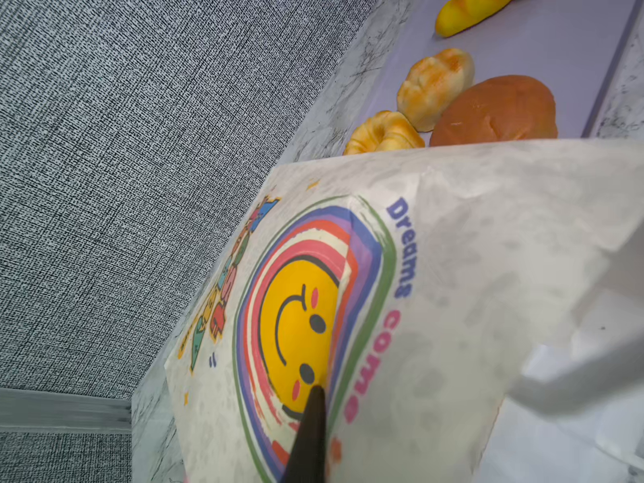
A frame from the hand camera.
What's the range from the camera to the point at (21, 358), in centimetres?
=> About 44.6 cm.
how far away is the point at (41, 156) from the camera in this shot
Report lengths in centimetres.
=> About 39.2 cm.
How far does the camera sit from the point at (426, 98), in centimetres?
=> About 26.2 cm.
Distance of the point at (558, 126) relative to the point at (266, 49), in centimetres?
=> About 50.8 cm.
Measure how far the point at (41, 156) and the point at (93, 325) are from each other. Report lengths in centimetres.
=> About 28.4 cm.
